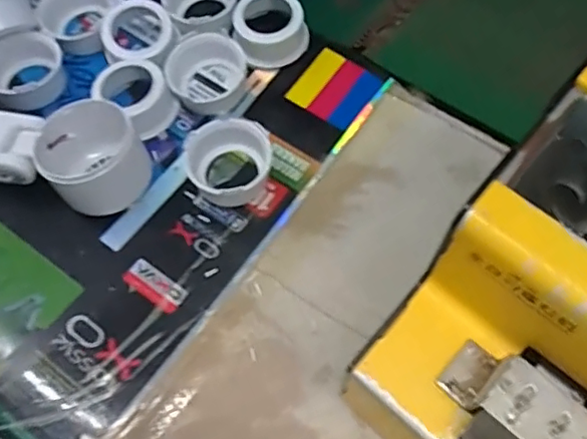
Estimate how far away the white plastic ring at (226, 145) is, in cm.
38.1
